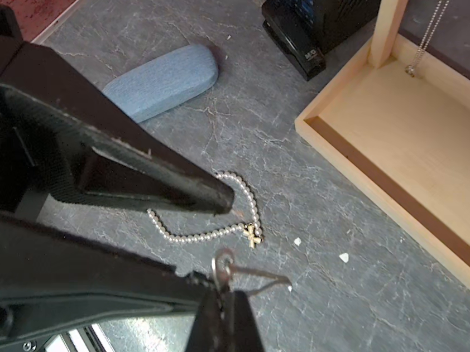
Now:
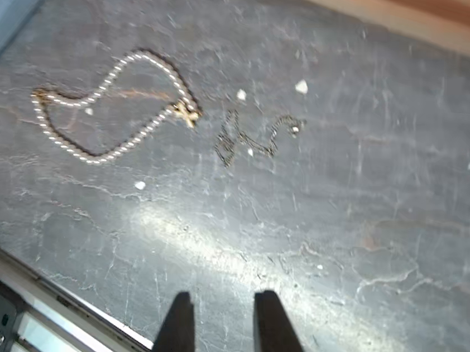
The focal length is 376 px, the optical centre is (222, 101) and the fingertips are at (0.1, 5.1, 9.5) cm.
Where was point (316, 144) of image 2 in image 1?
[342, 306]
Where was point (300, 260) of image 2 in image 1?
out of view
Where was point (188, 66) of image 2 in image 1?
[265, 201]
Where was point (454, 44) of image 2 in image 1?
[465, 280]
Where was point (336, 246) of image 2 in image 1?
out of view
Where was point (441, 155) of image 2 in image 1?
out of view
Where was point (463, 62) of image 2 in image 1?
[468, 295]
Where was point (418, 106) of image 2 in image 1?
[427, 314]
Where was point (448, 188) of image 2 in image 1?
out of view
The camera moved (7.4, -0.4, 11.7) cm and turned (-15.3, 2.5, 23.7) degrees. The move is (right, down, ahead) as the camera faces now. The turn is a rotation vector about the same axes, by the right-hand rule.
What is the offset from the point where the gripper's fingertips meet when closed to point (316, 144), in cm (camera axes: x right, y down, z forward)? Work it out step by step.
Match in image 1: (342, 306)
Lens distortion: small, but non-square pixels can throw off triangulation
Depth by eye ≈ 29.0 cm
Right of the camera ≈ 7.2 cm
Down from the camera ≈ 3.1 cm
From the fingertips = (right, down, depth) − fingertips = (7.2, 3.1, 29.0) − (0.1, 5.1, 9.5) = (7.1, -2.0, 19.5) cm
Between the fingers? no
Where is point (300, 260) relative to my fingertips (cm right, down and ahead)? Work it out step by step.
Match in image 1: out of view, so can't triangulate
Depth by eye ≈ 29.0 cm
Right of the camera ≈ 6.0 cm
Down from the camera ≈ 11.5 cm
From the fingertips = (right, down, depth) − fingertips = (6.0, 11.5, 29.0) − (0.1, 5.1, 9.5) = (5.9, 6.4, 19.5) cm
Between the fingers? no
